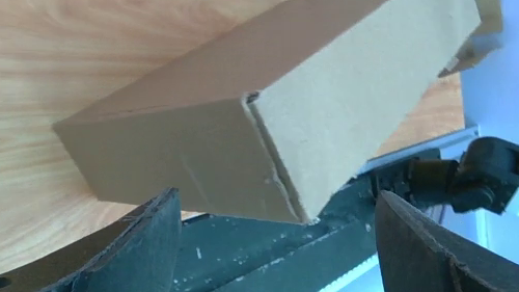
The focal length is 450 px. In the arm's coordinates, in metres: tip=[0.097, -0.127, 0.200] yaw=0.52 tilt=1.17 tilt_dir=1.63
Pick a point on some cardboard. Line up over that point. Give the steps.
Cardboard: at (252, 123)
Going straight down, the gripper lands at: (50, 183)
Offset right in the picture ~ 0.010 m
Offset up in the picture ~ 0.027 m
Picture right, in the arm's axes = (cos(yaw), sin(yaw)) = (cos(0.52), sin(0.52)) = (0.868, 0.497)
Picture up, in the arm's axes = (-sin(yaw), cos(yaw)) = (-0.497, 0.868)
Move = offset right * picture right + offset up * picture up = 0.010 * (0.868, 0.497) + 0.027 * (-0.497, 0.868) = (-0.005, 0.028) m
New position = tip + move = (0.097, -0.127) + (-0.005, 0.028) = (0.092, -0.099) m
Length of the move = sqrt((-0.005)**2 + 0.028**2) = 0.028 m
Lined up before moving (within 0.02 m)? 0.028 >= 0.02, so no
